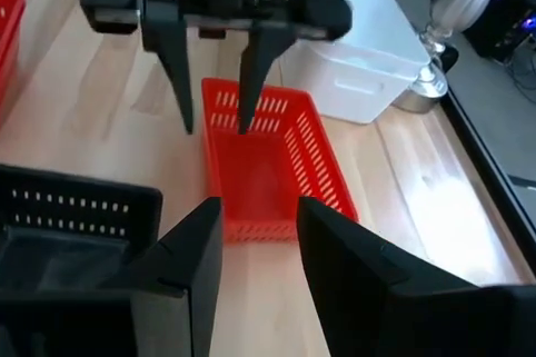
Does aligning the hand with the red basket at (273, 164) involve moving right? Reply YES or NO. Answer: YES
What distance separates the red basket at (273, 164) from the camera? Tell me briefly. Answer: 36.1 centimeters from the camera.
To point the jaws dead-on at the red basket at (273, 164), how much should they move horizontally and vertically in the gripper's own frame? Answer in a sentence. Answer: Shift 2.7 centimeters to the right and 7.8 centimeters down.
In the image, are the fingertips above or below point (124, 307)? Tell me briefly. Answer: In the image, the fingertips are above point (124, 307).
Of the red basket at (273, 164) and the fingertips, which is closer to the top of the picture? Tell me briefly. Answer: The red basket at (273, 164) is closer to the top edge than the fingertips.
